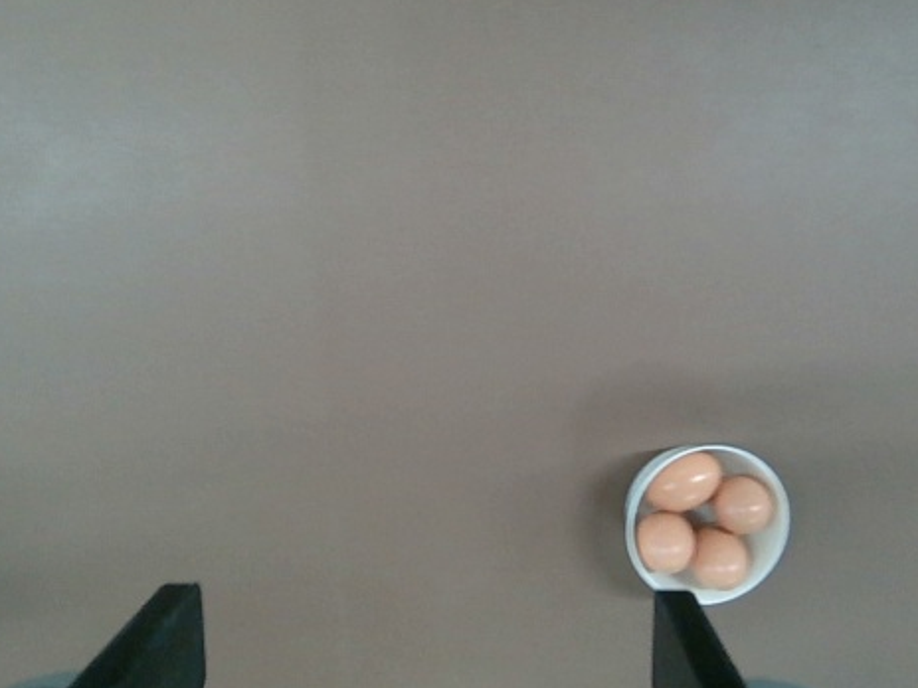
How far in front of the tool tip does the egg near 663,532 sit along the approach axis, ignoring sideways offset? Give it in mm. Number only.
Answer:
361
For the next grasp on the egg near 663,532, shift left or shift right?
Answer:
right
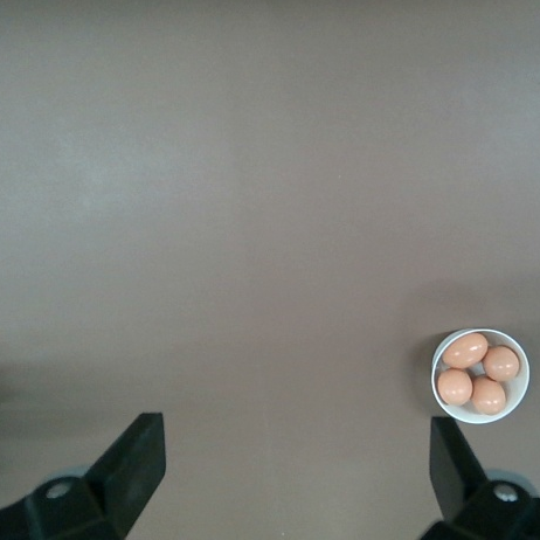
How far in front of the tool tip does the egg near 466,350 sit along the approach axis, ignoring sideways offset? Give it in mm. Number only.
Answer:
362
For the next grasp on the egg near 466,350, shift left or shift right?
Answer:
right
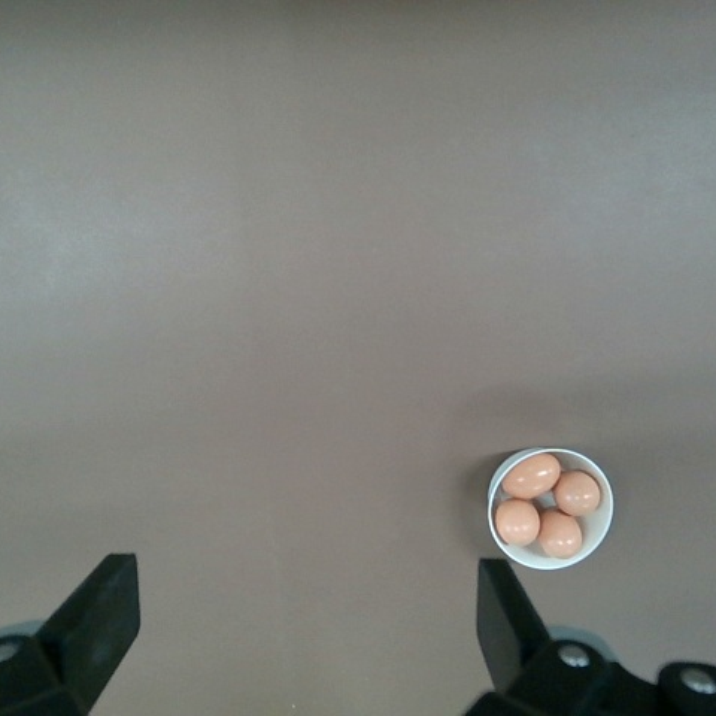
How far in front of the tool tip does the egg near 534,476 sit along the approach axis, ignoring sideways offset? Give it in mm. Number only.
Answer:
361
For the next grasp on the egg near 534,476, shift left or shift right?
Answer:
right
